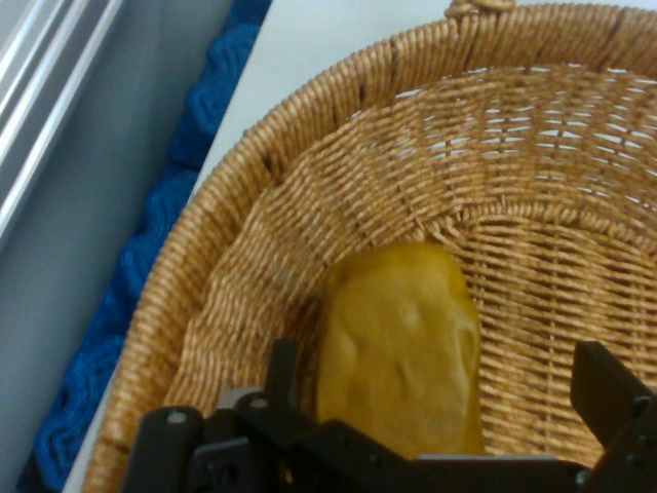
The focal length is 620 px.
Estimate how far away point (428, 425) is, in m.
0.189
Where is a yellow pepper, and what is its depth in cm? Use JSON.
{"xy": [399, 350], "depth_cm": 19.6}
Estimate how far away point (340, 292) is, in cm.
20.9
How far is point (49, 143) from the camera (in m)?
0.454
